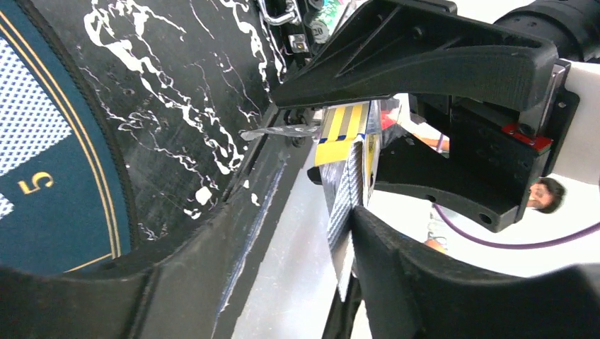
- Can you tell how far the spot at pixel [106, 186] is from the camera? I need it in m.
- ~0.230 m
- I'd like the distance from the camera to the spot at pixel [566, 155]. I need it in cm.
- ~13.6 cm
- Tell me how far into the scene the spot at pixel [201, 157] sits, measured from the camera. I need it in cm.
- ~32.3 cm
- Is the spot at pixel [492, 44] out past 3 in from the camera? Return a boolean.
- true
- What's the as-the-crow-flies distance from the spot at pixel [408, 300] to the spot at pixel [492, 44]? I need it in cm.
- ~10.1 cm
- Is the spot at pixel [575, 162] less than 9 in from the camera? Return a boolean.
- true
